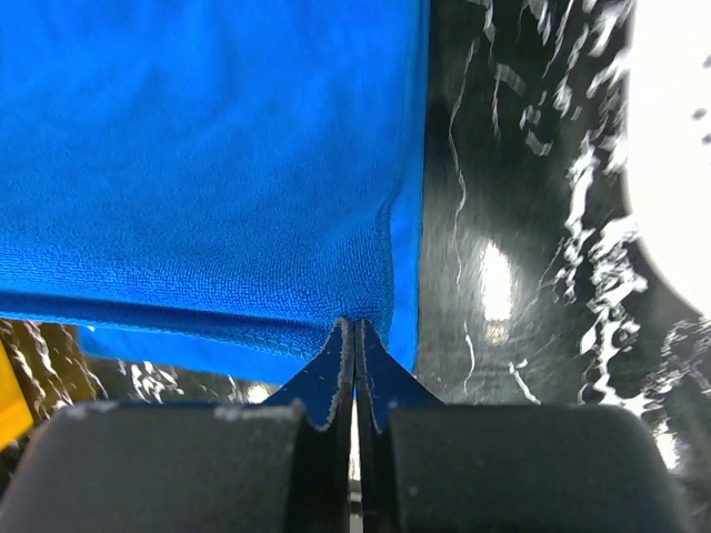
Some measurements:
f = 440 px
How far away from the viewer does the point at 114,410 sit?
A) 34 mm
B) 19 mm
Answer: A) 34 mm
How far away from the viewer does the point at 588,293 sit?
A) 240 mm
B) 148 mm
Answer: A) 240 mm
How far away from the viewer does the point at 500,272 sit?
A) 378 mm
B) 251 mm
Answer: B) 251 mm
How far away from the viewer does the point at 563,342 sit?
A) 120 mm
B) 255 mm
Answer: B) 255 mm
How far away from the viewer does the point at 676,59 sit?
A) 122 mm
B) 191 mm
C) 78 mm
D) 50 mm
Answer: B) 191 mm
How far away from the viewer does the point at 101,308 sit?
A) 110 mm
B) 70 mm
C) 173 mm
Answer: C) 173 mm
